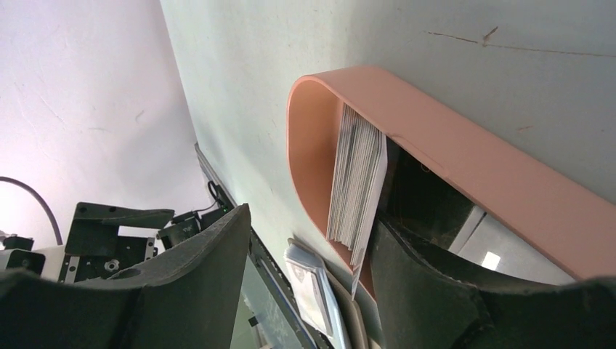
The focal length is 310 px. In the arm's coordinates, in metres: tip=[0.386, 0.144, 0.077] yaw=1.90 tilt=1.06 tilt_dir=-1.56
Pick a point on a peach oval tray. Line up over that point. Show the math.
Peach oval tray: pixel (544, 206)
Going straight down, the gripper lands at: (344, 195)
Gap right in the image ≈ 0.072 m
Gap up in the image ≈ 0.038 m (as if seen from straight overhead; perspective puts the point's pixel below the landing spot)
Image right, in the arm's axes = (cos(yaw), sin(yaw)) = (cos(1.90), sin(1.90)) = (-0.323, 0.946)
Image up, in the arm's axes = (-sin(yaw), cos(yaw)) = (-0.946, -0.323)
Move = gap right × image right + gap up × image up = 0.072 × (-0.323, 0.946) + 0.038 × (-0.946, -0.323) = (-0.059, 0.056) m
New position = tip + move = (0.386, 0.144) + (-0.059, 0.056) = (0.327, 0.200) m
Distance to move = √((-0.059)² + 0.056²) = 0.081 m
Lined up before the move (within 0.02 m)? 0.081 ≥ 0.02, so no
